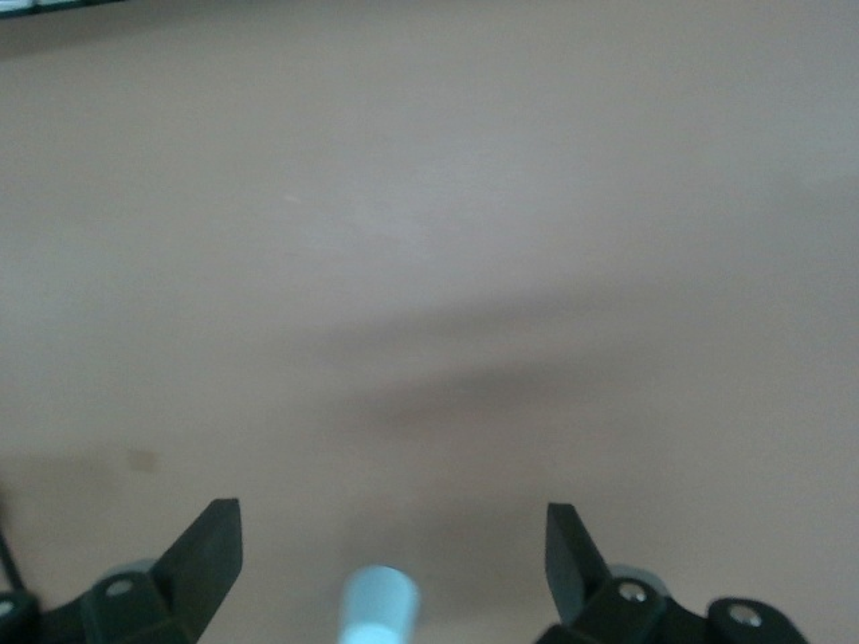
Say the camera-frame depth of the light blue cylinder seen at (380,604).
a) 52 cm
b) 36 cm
a
